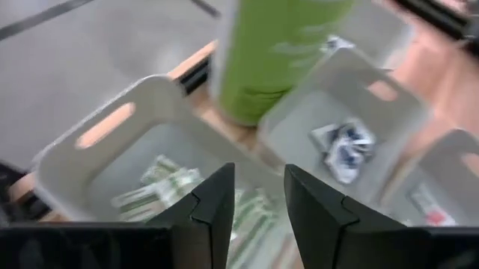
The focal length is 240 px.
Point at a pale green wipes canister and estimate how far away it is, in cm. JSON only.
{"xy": [275, 32], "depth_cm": 18.6}
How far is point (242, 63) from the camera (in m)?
0.225
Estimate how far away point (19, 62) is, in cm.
120.7
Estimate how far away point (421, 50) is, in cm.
48.5
